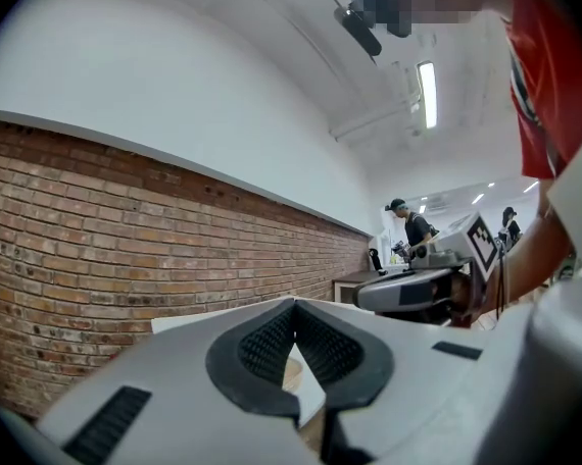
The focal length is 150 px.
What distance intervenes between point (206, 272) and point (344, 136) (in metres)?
2.66

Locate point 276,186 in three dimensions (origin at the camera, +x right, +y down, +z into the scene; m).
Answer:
(-0.106, -0.330, 1.062)

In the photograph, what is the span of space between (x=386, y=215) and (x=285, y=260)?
3.54 m

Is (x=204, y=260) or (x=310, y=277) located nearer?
(x=204, y=260)

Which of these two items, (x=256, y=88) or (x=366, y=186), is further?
(x=366, y=186)

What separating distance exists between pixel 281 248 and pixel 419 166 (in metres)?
3.55

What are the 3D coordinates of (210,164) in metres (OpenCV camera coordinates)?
(-0.420, -0.351, 0.711)

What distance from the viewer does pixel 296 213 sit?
142.6cm

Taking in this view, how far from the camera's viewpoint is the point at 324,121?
2013 mm

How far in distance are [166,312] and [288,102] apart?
79.78 inches

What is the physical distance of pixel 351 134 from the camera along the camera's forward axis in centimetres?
218.8

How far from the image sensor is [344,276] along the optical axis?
195.5 centimetres

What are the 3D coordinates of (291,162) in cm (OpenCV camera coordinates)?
(0.3, -59.8, 124.1)

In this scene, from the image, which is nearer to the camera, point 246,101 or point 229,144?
point 229,144

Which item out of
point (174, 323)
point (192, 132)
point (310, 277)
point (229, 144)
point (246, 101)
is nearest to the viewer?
point (174, 323)

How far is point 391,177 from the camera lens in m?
3.02

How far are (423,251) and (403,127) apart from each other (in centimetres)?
344.6

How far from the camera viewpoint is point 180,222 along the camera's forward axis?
0.69 m

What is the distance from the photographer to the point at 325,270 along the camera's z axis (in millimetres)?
1685

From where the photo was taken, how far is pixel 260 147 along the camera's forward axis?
39.15 inches

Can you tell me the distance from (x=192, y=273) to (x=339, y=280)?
4.988 ft

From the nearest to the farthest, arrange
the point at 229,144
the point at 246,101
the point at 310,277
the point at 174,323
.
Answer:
1. the point at 174,323
2. the point at 229,144
3. the point at 246,101
4. the point at 310,277

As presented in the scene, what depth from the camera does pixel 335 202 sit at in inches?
70.44
